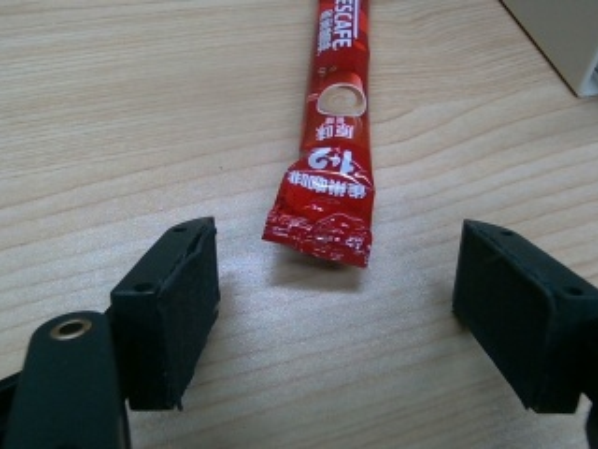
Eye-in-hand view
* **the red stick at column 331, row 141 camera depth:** 11.5 centimeters
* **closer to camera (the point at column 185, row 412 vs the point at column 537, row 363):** The point at column 537, row 363
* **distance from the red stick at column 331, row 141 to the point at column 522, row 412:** 8.3 centimeters
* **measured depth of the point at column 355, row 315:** 10.6 centimeters
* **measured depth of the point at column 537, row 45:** 16.0 centimeters
